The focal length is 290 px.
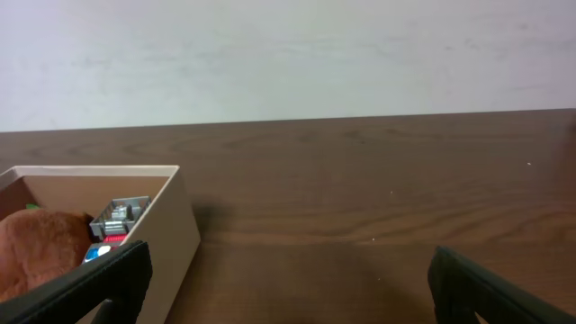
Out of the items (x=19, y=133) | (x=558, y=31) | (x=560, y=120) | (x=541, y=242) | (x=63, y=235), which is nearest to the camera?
(x=63, y=235)

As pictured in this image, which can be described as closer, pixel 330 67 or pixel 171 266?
pixel 171 266

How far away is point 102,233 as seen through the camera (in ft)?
0.795

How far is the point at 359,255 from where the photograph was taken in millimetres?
305

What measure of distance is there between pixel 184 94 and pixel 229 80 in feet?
0.327

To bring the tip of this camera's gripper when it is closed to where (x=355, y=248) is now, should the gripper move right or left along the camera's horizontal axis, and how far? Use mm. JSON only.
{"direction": "right", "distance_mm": 76}

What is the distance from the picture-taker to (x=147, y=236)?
0.737ft

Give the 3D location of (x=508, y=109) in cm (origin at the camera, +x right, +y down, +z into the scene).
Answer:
(44.8, -10.3, 58.2)

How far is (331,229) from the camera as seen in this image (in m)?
0.339

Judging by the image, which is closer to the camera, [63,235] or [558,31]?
[63,235]

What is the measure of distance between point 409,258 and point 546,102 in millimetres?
521

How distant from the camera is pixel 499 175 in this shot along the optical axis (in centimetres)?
40.9

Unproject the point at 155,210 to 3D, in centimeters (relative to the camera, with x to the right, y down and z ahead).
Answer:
(-10.6, 4.0, 23.7)

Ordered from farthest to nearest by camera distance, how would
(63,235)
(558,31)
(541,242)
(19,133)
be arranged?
(19,133)
(558,31)
(541,242)
(63,235)

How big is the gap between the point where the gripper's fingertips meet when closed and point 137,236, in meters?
0.160

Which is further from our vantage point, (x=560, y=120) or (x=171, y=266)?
(x=560, y=120)

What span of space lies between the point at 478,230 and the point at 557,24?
1.440 ft

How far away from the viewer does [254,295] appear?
273 mm

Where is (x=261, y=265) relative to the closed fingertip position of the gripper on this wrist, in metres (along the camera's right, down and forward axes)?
(-0.025, 0.073, 0.207)

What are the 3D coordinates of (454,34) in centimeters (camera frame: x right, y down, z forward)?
(29.9, -22.3, 51.3)

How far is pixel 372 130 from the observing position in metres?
0.549

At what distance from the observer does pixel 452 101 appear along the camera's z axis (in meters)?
0.576

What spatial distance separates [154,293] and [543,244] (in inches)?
15.05

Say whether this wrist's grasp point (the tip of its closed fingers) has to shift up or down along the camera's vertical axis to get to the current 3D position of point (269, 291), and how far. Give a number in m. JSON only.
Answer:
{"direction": "down", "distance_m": 0.089}

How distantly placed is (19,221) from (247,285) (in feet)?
0.659

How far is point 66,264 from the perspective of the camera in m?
0.234

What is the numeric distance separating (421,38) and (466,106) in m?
0.175
